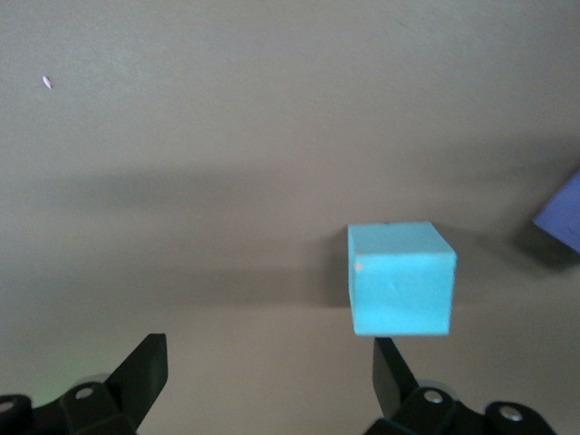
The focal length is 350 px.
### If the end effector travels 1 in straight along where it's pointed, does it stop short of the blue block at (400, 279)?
yes

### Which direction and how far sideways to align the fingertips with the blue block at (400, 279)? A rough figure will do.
8 cm to the right

